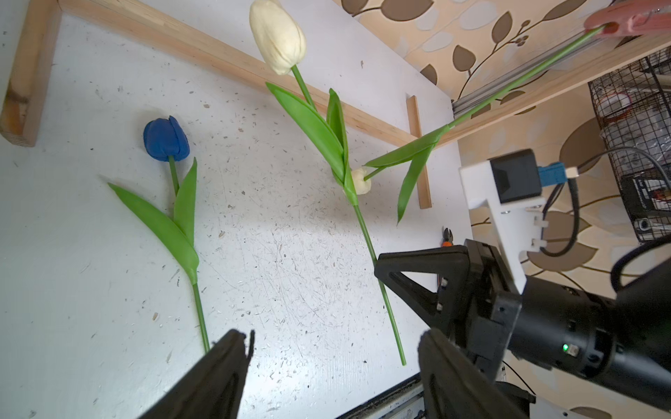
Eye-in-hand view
Which of the two, the surface at column 132, row 234 or the surface at column 303, row 234, is further from the camera?
The surface at column 303, row 234.
From the camera, how far is the surface at column 149, row 352 (cm)? A rough figure will do.
22 cm.
I'd like the distance from the camera to the blue tulip @ column 165, row 139. In cm, please. A rough figure will do.
24 cm.
What depth does the camera see the surface at column 425, row 389 at (cm)? A rough figure will do.
9 cm.
For the surface at column 223, row 391 and the surface at column 278, row 207, whose distance to the camera is larger?
The surface at column 278, row 207.
Depth reading at the surface at column 138, row 287 (cm)? A rough figure will do.
22 cm.
Estimate the true distance between the surface at column 223, row 391 and the blue tulip @ column 165, row 139. In cm, please. A rough figure will do.
24 cm.
